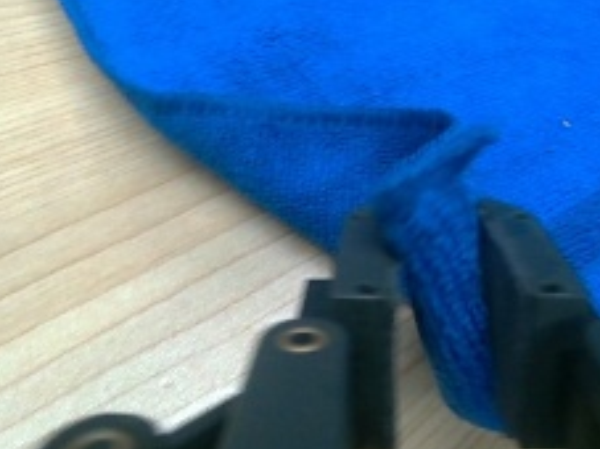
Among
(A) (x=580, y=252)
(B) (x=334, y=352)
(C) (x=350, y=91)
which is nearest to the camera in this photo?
(B) (x=334, y=352)

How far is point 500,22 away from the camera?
177 mm

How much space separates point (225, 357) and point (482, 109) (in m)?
0.096

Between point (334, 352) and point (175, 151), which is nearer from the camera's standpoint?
point (334, 352)

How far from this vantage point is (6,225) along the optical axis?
0.492 feet

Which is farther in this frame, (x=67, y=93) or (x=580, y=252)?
(x=67, y=93)

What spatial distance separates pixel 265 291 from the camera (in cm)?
14.1

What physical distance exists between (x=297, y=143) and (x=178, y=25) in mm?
70

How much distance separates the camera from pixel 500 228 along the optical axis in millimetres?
86

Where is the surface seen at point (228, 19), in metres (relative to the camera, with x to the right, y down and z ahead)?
(-0.021, -0.061, 0.175)

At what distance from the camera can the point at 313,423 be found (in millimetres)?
57

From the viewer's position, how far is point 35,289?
141 mm

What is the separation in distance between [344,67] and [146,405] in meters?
0.103

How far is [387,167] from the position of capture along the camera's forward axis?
0.413 ft

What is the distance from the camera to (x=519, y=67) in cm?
16.7

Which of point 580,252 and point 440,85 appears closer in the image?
point 580,252

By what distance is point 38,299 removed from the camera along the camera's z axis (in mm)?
140

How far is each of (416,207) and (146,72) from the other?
100mm

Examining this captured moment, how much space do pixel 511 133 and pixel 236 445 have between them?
127 mm

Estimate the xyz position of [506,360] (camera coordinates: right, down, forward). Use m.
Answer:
(0.029, 0.019, 0.078)

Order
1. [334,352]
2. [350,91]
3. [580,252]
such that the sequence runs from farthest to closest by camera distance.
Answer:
[350,91] → [580,252] → [334,352]

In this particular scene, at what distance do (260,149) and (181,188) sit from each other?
0.034 m

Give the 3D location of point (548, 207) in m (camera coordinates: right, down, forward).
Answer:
(0.060, -0.004, 0.132)
